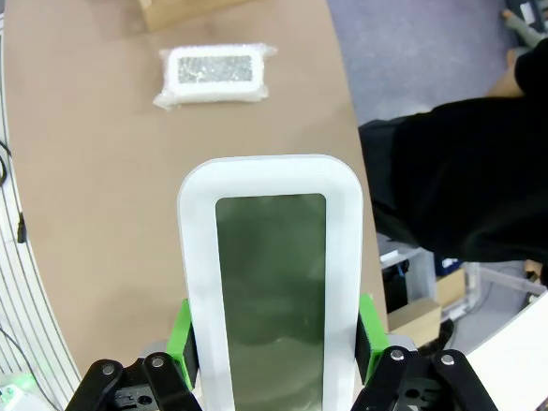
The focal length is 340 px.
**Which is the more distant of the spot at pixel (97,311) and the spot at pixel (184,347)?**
spot at pixel (97,311)

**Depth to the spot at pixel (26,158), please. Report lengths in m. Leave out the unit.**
0.451

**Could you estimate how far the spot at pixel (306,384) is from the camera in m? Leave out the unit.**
0.125

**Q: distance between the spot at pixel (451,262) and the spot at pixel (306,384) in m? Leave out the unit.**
1.884

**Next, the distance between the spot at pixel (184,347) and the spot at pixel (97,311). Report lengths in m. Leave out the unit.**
0.486

